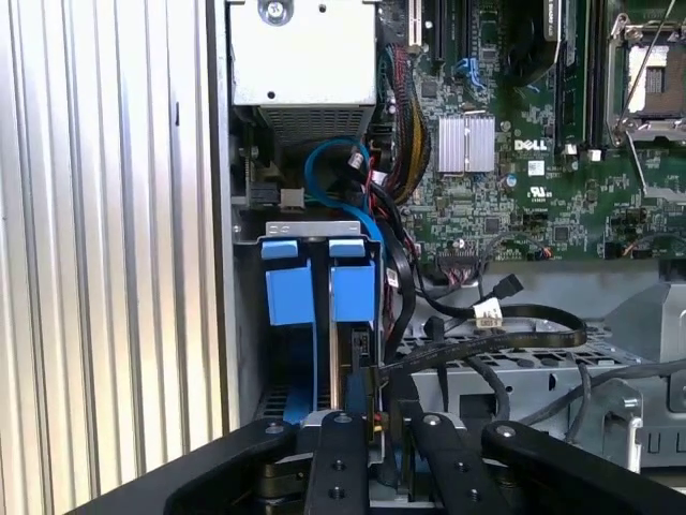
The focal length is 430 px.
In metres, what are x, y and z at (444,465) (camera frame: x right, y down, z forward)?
(0.021, 0.042, 0.088)

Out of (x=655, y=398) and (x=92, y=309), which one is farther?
(x=92, y=309)

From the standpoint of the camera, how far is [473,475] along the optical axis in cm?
8.3

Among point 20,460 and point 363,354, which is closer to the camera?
point 363,354

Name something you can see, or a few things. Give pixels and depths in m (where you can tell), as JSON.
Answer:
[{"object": "disk", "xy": [345, 291], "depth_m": 0.200}, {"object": "green motherboard", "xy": [515, 161], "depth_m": 0.333}, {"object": "small black wire connector", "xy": [361, 378]}]

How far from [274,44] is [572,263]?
11.78 inches

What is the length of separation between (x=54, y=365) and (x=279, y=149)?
272 millimetres

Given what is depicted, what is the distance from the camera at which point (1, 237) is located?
1.107 feet

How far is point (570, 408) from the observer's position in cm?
26.4

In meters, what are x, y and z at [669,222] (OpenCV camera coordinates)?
(0.268, -0.032, 0.344)

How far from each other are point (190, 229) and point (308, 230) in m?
0.184

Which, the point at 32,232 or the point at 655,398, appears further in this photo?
the point at 32,232

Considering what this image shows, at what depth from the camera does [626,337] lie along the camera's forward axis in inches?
11.75

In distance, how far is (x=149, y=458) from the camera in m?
0.358

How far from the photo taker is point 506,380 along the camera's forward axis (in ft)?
0.880

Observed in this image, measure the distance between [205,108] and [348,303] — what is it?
0.748 ft

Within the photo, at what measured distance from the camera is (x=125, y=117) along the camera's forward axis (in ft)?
1.104

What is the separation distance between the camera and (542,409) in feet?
0.853
